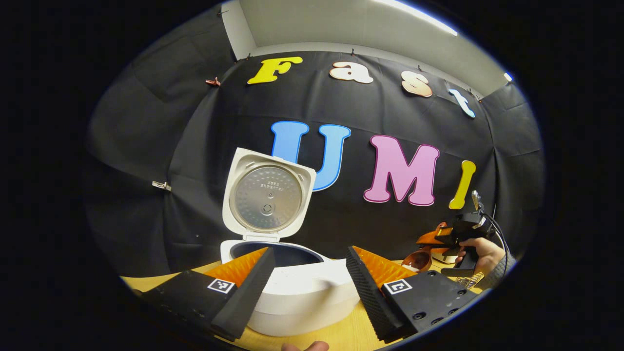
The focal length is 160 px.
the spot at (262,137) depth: 64 centimeters
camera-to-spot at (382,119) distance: 60 centimeters
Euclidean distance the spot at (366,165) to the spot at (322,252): 46 centimeters
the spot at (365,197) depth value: 60 centimeters
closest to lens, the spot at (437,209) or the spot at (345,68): the spot at (437,209)
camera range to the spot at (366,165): 60 centimeters
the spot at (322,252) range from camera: 61 centimeters
